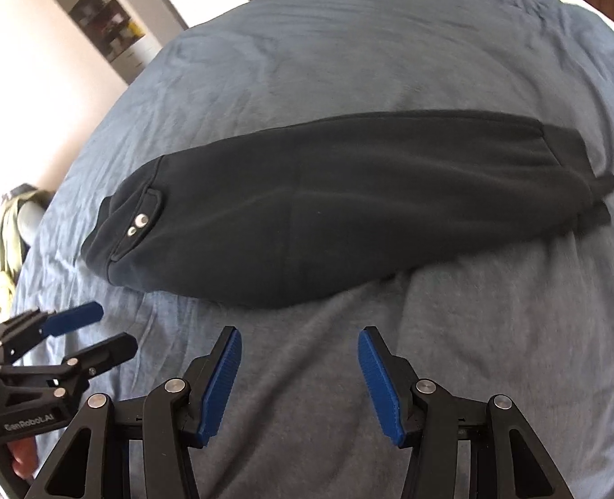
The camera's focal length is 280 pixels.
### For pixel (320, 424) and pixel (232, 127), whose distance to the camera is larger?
pixel (232, 127)

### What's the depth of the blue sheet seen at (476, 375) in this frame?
~0.129 m

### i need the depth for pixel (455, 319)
~0.149 m

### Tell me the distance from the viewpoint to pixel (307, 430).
~0.145 m

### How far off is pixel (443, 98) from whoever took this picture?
~0.239 m

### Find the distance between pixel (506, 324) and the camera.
~0.135 m

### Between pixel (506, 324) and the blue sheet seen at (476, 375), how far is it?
~0.037 m

